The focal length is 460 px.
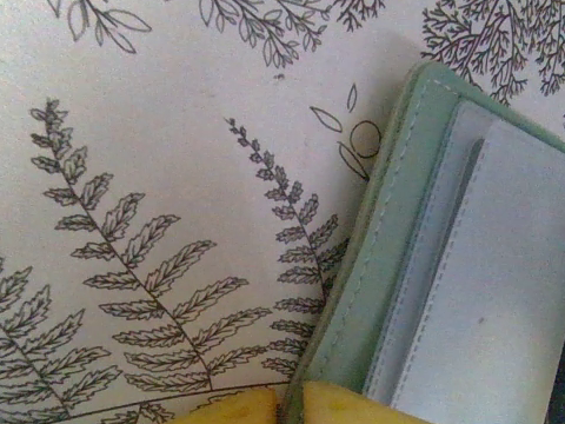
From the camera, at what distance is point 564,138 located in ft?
0.38

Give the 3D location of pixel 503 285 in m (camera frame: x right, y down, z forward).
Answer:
(0.048, 0.016, 0.099)

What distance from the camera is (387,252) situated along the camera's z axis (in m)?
0.09

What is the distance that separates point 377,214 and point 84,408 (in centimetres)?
6.3

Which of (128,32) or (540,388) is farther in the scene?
(540,388)

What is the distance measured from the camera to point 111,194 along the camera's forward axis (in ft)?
0.24

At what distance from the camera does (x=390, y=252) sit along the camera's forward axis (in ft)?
0.30

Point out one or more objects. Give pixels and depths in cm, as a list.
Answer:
- card holder (370, 273): 9.0 cm
- fern-printed tablecloth (112, 131): 7.2 cm

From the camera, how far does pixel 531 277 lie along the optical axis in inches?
4.03

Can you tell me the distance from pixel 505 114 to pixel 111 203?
0.260ft

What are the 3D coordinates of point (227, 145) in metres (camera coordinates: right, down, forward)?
(-0.010, -0.011, 0.080)

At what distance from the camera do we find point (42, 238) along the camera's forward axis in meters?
0.07

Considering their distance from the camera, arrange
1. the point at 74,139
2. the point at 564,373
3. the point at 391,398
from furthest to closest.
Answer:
1. the point at 564,373
2. the point at 391,398
3. the point at 74,139

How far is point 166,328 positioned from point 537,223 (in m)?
0.08

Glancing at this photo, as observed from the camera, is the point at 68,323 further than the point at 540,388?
No

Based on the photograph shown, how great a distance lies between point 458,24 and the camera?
0.10 metres

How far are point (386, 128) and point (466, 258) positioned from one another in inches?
1.23

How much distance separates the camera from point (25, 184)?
6.8 cm
